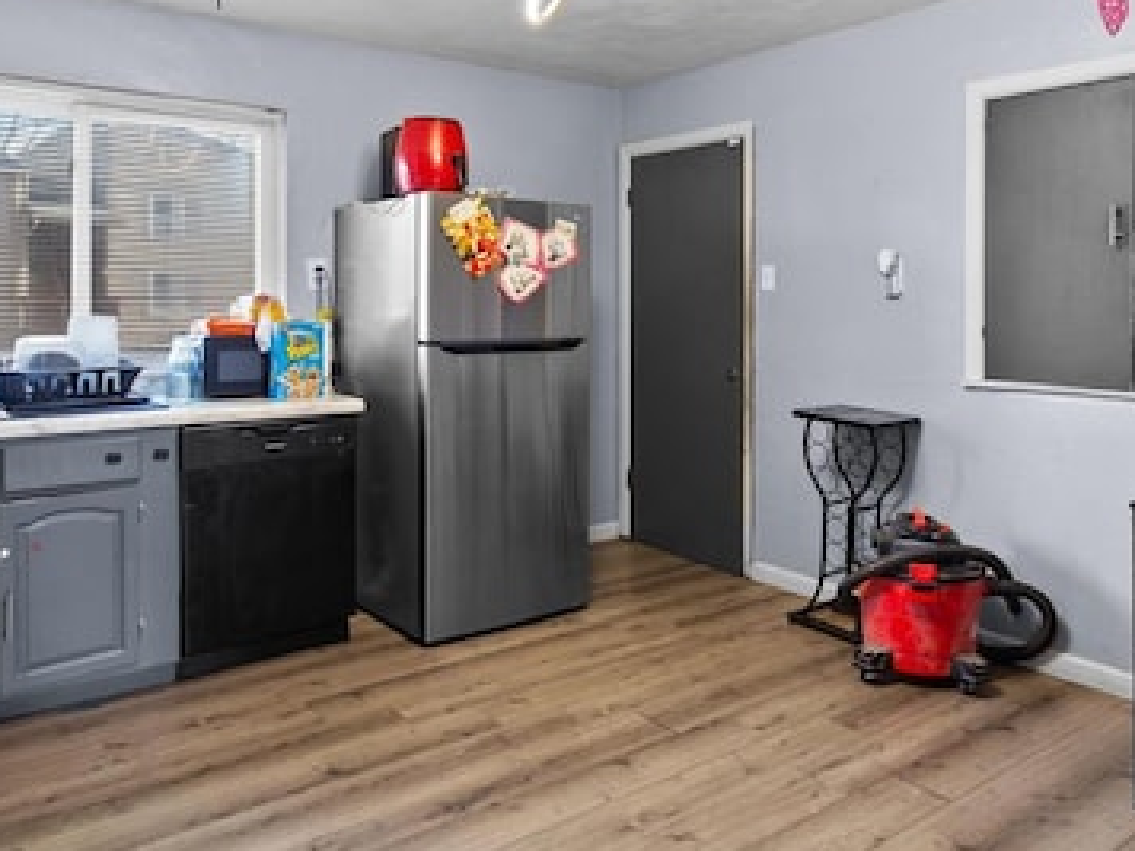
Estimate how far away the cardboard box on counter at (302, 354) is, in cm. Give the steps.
Opposite edges: (298, 319), (298, 399)
True size ≈ 29.8 cm
Size in pixels = 399 − 319 = 80 px
Focal length ≈ 980 px
Distance from the camera = focal length × true size ÷ size in pixels = 980 × 29.8 ÷ 80 = 365.1 cm
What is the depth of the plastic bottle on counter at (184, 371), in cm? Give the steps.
Opposite edges: (185, 333), (184, 401)
True size ≈ 25.4 cm
Size in pixels = √((185 − 184)² + (401 − 333)²) = 68 px
Distance from the camera = focal length × true size ÷ size in pixels = 980 × 25.4 ÷ 68 = 366.1 cm
